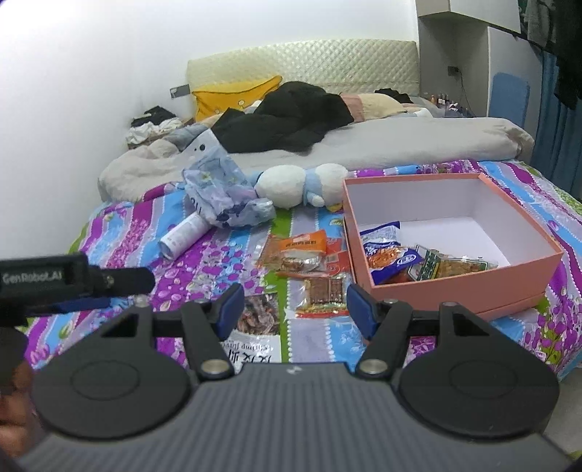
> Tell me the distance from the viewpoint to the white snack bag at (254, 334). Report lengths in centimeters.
37.7 cm
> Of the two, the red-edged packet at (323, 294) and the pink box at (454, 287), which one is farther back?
the red-edged packet
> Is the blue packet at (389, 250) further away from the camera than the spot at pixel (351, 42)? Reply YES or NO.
NO
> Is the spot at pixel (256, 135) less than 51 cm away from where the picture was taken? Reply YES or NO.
NO
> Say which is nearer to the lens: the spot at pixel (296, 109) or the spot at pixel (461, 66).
the spot at pixel (296, 109)
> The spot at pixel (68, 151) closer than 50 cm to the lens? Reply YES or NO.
NO
